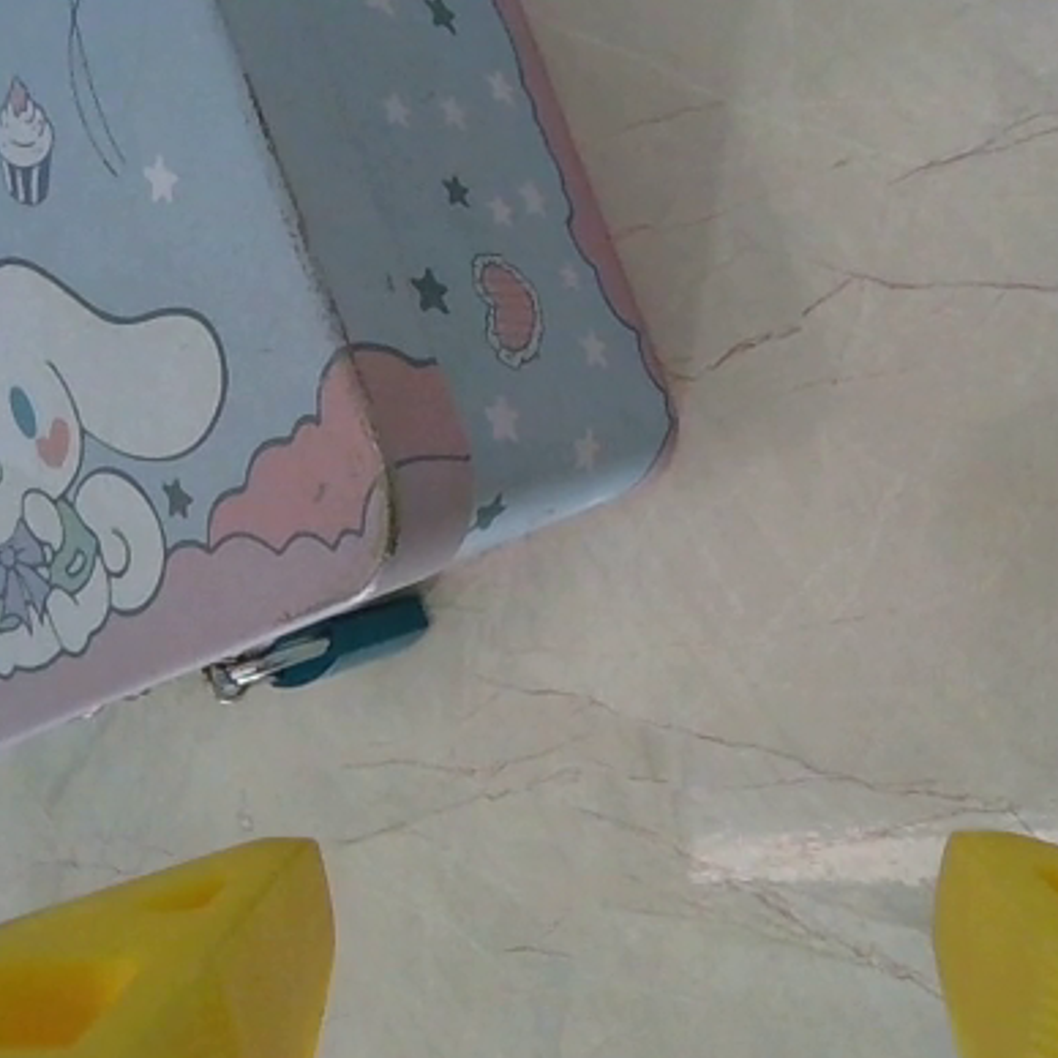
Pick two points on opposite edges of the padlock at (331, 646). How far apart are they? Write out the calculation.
Physical span ≈ 4.6 cm
Opposite edges: (214, 691), (426, 611)
Apparent span = √((426 - 214)² + (691 - 611)²) = 227 px
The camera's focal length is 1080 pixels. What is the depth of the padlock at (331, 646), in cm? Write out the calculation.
Distance from the camera = focal length × physical span / apparent span = 1080 × 4.6 / 227 = 21.9 cm
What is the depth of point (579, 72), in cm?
18.5
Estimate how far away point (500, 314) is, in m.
0.153
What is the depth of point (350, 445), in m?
0.126
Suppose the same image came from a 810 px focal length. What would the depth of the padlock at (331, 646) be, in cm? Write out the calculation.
Distance from the camera = focal length × physical span / apparent span = 810 × 4.6 / 227 = 16.4 cm
